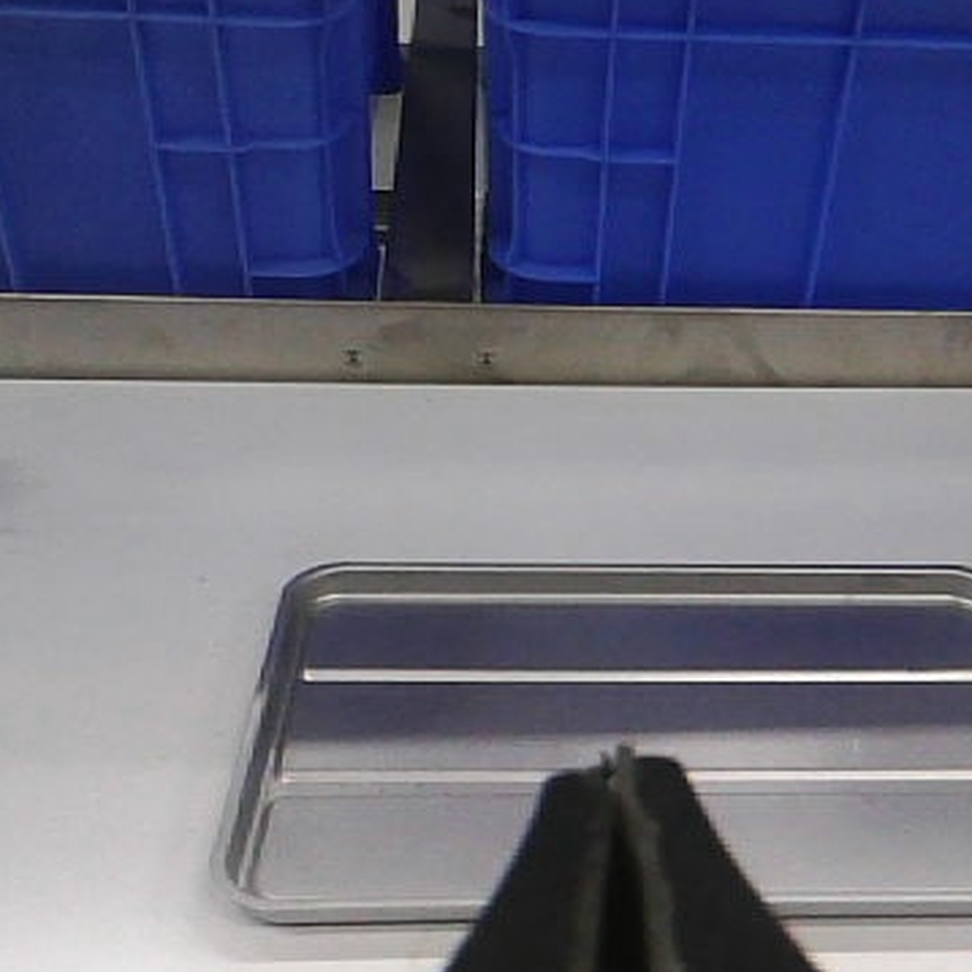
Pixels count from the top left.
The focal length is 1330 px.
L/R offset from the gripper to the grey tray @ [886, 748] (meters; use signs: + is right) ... +0.079
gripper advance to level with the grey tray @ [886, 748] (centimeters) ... 23.5
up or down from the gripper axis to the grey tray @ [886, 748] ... down
